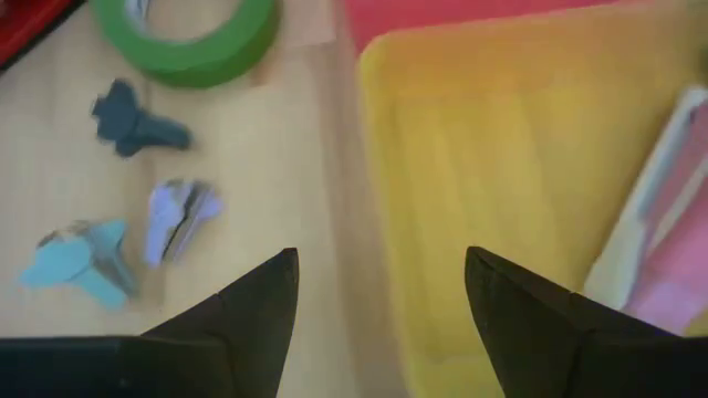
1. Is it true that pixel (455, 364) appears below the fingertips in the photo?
yes
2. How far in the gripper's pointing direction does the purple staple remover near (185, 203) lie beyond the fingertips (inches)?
4.0 inches
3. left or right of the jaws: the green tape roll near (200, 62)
left
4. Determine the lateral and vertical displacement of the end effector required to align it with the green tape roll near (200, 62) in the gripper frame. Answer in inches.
4.1 inches left, 2.3 inches up
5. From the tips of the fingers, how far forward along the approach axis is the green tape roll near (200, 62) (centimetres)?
14.4 centimetres
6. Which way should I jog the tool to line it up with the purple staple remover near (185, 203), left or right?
left
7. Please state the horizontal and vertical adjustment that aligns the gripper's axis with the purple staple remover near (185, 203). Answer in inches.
4.3 inches left, 0.8 inches down
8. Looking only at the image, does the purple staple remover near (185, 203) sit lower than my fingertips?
no
